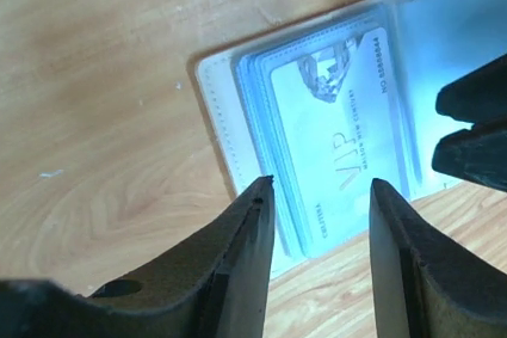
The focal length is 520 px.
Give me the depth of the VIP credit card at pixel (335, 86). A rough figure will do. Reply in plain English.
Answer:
The distance between the lens and the VIP credit card is 206 millimeters.
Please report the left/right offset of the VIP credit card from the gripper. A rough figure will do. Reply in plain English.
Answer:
In the left-right direction, the VIP credit card is displaced from the claw by 5 millimeters to the right.
